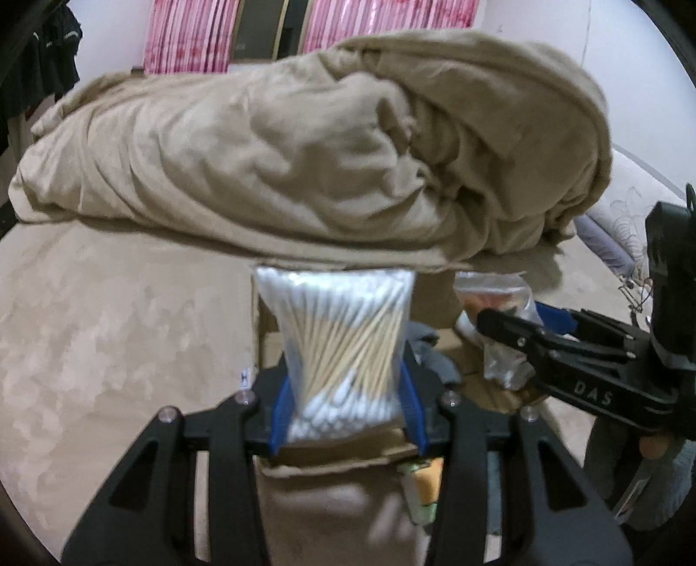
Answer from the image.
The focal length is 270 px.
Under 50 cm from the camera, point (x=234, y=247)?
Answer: Yes.
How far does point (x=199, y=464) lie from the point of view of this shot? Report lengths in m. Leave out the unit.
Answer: 0.114
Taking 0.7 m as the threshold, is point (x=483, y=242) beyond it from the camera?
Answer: No.
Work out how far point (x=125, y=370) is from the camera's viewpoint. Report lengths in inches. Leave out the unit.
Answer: 5.7
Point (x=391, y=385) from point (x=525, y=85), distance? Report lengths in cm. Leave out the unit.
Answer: 30.8
